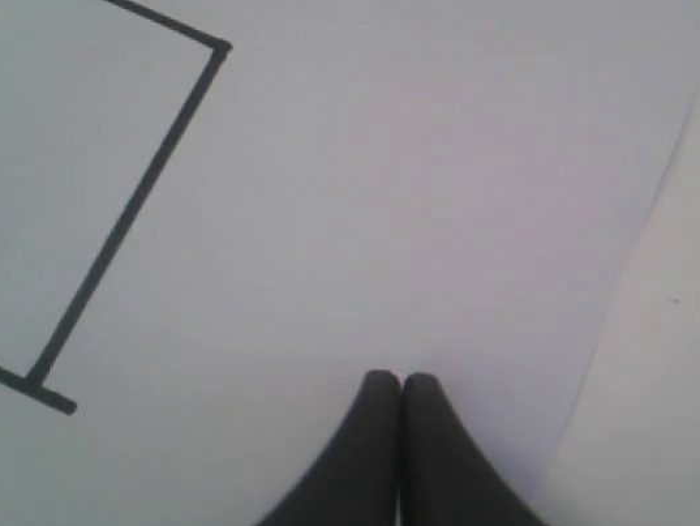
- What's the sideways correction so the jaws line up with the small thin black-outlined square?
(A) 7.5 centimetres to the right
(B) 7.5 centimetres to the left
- B
